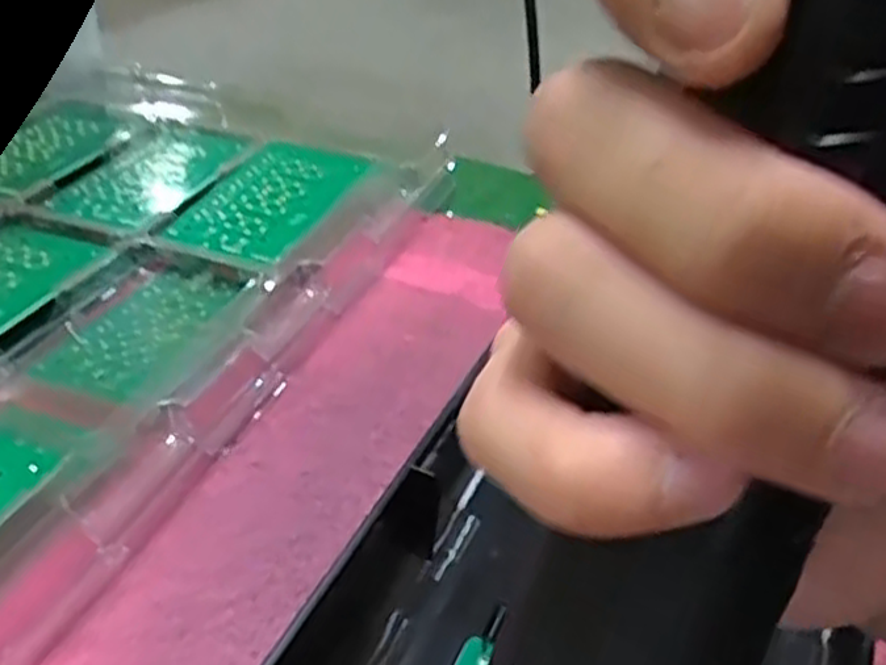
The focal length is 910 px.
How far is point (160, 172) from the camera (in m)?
0.455
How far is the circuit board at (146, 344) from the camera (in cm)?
37.5
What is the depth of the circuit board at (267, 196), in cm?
44.2
